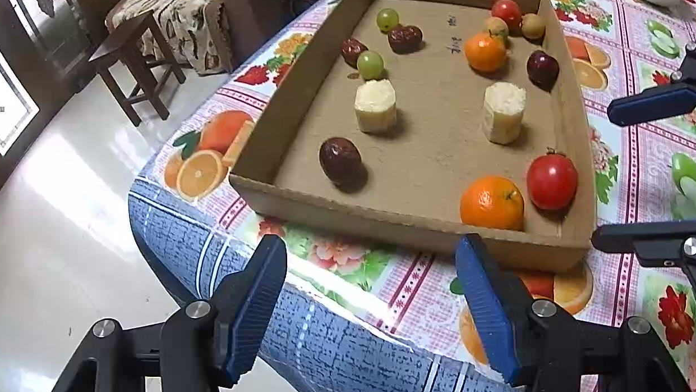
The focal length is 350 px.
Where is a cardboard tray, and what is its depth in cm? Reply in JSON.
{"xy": [420, 168], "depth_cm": 22.3}
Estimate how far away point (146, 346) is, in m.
0.062
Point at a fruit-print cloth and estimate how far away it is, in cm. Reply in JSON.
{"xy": [364, 328], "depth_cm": 16.3}
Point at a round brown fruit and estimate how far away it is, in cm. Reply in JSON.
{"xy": [339, 155], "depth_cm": 20.5}
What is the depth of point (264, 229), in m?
0.205
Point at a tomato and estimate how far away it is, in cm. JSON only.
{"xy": [551, 178], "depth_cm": 17.8}
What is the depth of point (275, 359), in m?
0.175
